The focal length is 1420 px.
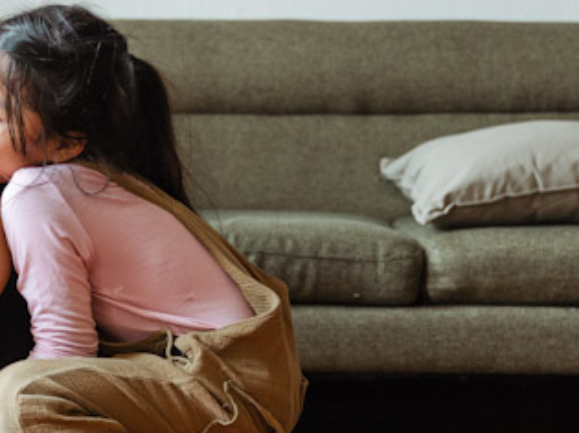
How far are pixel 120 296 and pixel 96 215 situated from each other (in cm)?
10

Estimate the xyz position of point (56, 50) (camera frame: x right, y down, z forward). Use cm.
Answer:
(-25, -18, 156)

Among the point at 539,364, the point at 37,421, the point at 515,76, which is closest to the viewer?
the point at 37,421

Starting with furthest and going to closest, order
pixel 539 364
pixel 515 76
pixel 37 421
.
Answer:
1. pixel 515 76
2. pixel 539 364
3. pixel 37 421

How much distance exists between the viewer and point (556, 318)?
246 cm

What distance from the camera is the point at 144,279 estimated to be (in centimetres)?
163

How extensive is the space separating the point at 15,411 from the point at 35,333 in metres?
0.12

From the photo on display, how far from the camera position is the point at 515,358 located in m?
2.46

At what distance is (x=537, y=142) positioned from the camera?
2.68 metres

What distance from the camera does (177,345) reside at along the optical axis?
160 cm

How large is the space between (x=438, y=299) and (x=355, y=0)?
3.44ft

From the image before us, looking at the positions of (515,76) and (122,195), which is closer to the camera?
(122,195)

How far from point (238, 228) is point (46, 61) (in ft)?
3.09

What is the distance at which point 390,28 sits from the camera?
3.12m

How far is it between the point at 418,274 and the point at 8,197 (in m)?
1.04

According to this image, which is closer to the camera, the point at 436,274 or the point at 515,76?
the point at 436,274

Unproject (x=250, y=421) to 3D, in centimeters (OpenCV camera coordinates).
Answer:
(-4, 23, 159)

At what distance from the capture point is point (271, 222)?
2.50 metres

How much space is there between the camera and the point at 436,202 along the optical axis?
260 cm

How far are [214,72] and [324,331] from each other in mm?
808

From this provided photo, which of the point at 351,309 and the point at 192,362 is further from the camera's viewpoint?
the point at 351,309

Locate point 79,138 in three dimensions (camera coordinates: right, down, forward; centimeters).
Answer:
(-24, -9, 163)

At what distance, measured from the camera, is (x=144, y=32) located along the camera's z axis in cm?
306
